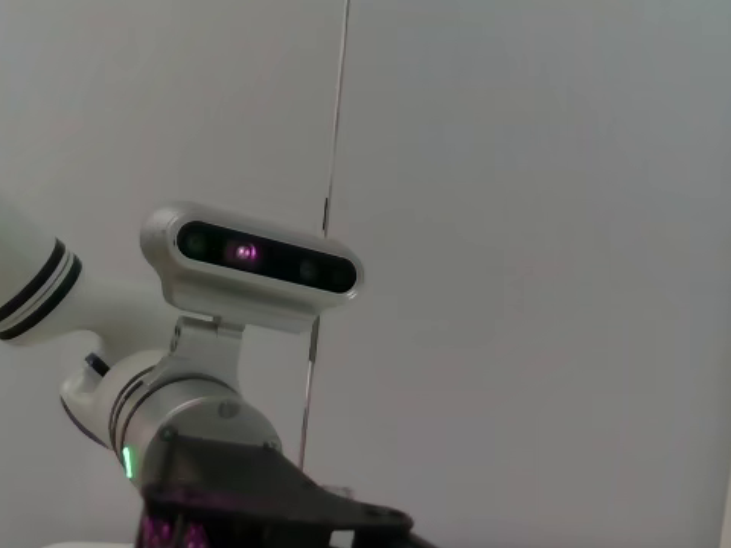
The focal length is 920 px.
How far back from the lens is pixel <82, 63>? Roughly 27.2 inches
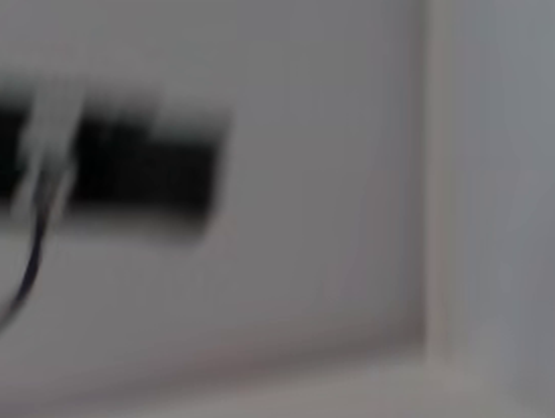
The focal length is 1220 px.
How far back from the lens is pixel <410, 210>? Roughly 36.9 inches
